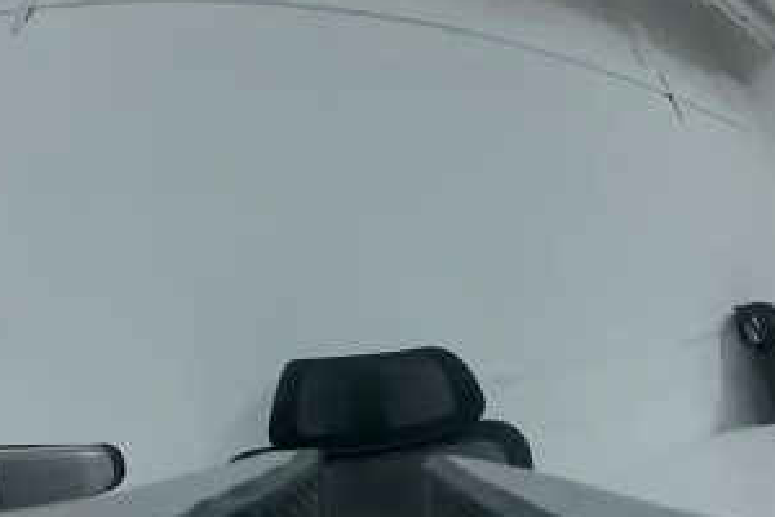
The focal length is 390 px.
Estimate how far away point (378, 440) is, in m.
0.621
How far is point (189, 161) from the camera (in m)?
0.804
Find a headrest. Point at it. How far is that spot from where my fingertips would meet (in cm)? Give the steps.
Where the fingertips would meet: pixel (340, 446), depth ≈ 10.7 cm
Headrest: pixel (401, 399), depth ≈ 66.9 cm
Forward = object depth − fingertip depth = 66.9 − 10.7 = 56.2 cm
Right of the fingertips ≈ 7.3 cm
Down from the fingertips ≈ 18.9 cm
Total distance = √(forward² + right² + down²) = √(56.2² + 7.3² + 18.9²) = 59.7 cm
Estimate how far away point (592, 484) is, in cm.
80.3
